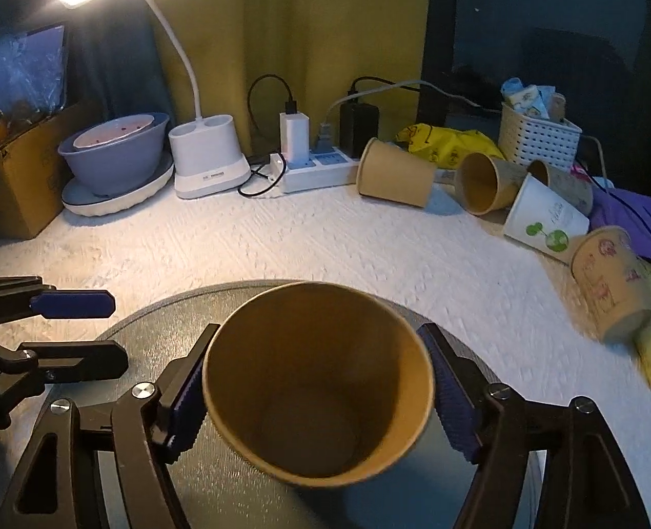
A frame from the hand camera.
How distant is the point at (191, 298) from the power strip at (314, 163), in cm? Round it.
Looks like 22 cm.
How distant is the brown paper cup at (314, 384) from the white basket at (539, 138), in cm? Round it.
Looks like 38 cm.
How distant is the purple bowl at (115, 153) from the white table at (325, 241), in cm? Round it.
Looks like 26 cm.
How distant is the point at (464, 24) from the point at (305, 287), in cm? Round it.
Looks like 53 cm.
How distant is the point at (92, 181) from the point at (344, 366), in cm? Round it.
Looks like 37 cm.
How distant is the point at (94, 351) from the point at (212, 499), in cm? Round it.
Looks like 9 cm.
